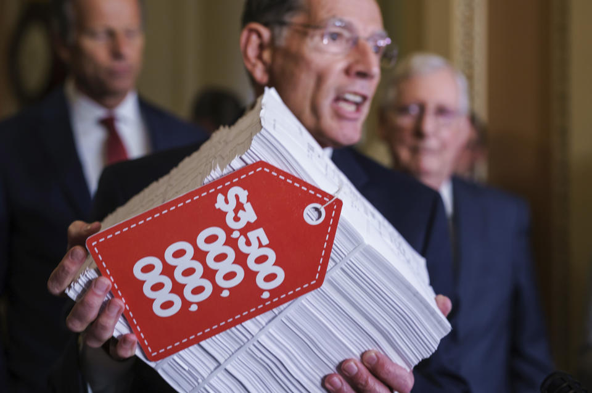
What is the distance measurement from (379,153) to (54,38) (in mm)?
1728

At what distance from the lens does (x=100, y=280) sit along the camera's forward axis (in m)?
0.79

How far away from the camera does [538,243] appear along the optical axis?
3096mm

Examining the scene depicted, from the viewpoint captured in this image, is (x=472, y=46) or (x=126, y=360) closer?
(x=126, y=360)

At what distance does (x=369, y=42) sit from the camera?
3.83 feet

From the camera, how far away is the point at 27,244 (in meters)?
1.78

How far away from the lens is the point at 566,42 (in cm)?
284

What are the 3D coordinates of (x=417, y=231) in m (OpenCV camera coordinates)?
(0.26, 0.08, 1.34)

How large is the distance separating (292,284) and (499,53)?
276cm

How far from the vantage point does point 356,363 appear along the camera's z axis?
865 mm

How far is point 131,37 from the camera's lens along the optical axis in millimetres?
2039

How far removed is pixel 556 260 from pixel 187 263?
256 cm

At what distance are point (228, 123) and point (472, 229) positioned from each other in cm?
133

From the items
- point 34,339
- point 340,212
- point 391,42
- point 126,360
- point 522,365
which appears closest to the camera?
point 340,212

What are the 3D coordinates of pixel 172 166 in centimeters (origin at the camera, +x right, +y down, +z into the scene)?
(-27, -6, 136)

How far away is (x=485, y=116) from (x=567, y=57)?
1.78 ft

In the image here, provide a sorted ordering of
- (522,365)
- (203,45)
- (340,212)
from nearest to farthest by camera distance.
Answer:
(340,212) → (522,365) → (203,45)

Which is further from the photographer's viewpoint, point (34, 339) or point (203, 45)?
point (203, 45)

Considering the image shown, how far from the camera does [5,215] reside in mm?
1806

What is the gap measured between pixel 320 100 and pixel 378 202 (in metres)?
0.31

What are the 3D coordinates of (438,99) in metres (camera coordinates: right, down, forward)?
(0.53, -0.36, 2.35)

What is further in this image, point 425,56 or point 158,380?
point 425,56

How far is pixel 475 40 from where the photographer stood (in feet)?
10.8
